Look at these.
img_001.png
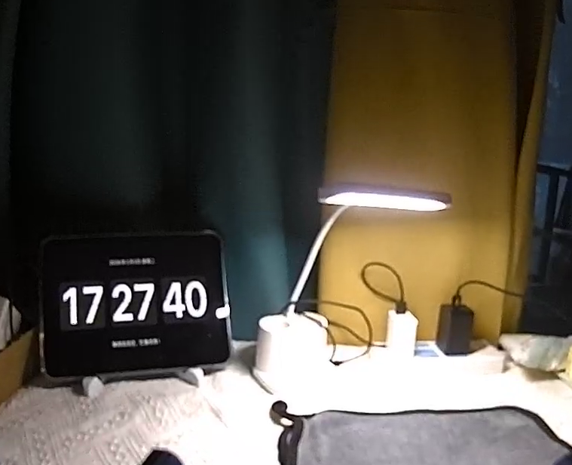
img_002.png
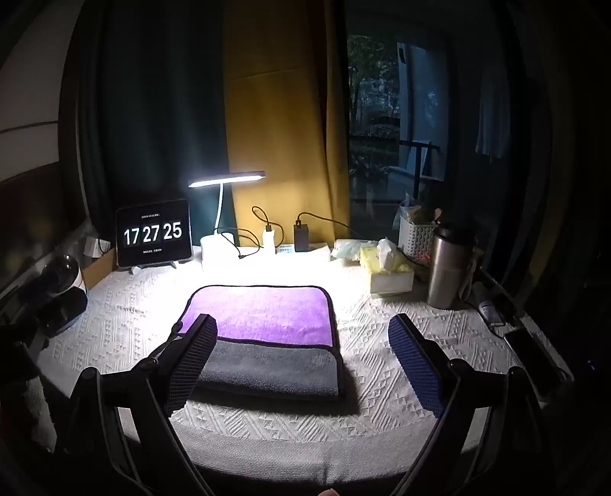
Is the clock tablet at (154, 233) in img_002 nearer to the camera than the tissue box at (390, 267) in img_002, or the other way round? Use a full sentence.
Of the tissue box at (390, 267) in img_002 and the clock tablet at (154, 233) in img_002, the one in front from the camera's view is the tissue box.
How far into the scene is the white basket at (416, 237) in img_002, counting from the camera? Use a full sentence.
Relative to the camera, the white basket at (416, 237) in img_002 sits at a depth of 55.8 cm.
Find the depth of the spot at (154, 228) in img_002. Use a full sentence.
The spot at (154, 228) in img_002 appears at a camera distance of 58.8 cm.
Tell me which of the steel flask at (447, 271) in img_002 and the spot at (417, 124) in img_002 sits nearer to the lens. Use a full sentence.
The steel flask at (447, 271) in img_002 and the spot at (417, 124) in img_002 differ in depth, and the closer of them is the steel flask at (447, 271) in img_002.
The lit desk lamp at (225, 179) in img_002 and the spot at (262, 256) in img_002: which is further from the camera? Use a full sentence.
Of the lit desk lamp at (225, 179) in img_002 and the spot at (262, 256) in img_002, the more remote from the camera is the spot at (262, 256) in img_002.
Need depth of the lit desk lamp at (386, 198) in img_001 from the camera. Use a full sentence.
The lit desk lamp at (386, 198) in img_001 appears at a camera distance of 44.0 cm.
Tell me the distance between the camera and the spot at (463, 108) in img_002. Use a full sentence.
The spot at (463, 108) in img_002 has a depth from the camera of 142.8 cm.
